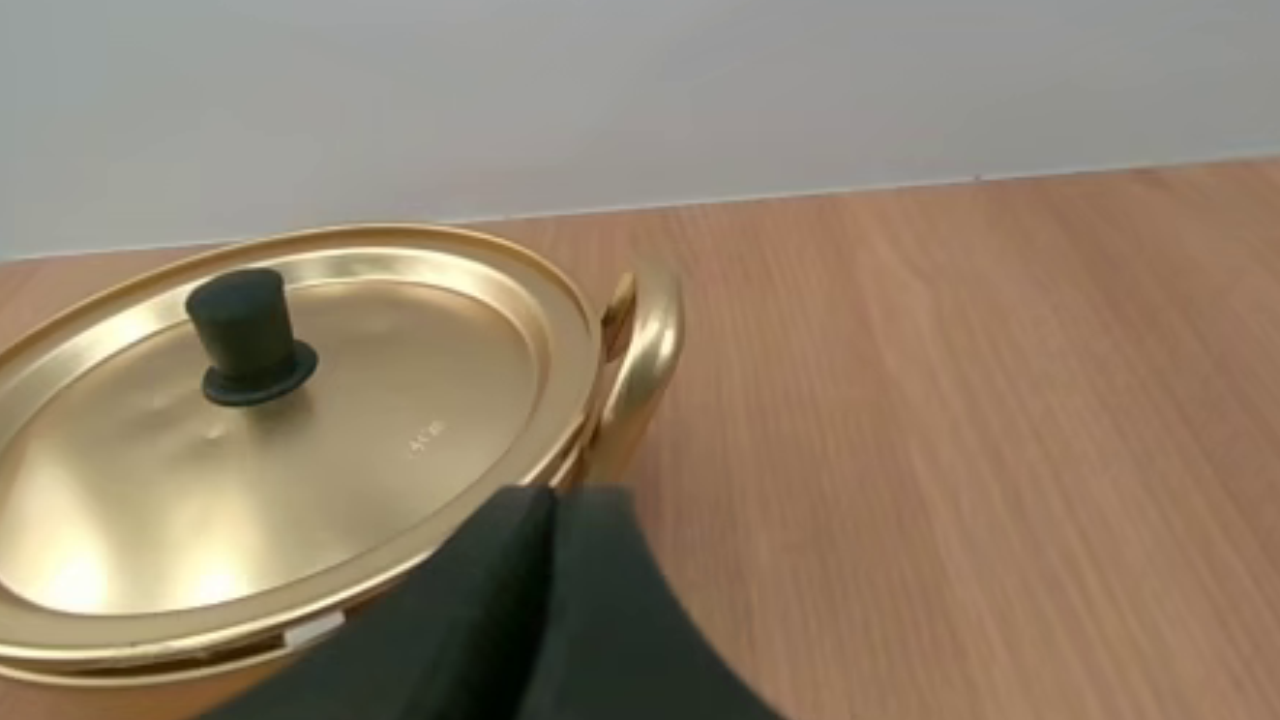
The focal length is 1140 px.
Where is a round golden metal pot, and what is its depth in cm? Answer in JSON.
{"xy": [79, 524], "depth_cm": 23.9}
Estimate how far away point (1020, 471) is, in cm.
33.3
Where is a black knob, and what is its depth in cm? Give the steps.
Position in the image: (262, 364)
Edge pixels: (217, 276), (271, 398)
Size in pixels = √((271 - 217)² + (398 - 276)²) = 133 px
Real size ≈ 3.1 cm
Distance from the camera = focal length · real size / size in pixels = 1140 · 3.1 / 133 = 26.6 cm
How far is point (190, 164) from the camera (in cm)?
49.0
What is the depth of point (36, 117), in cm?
47.7
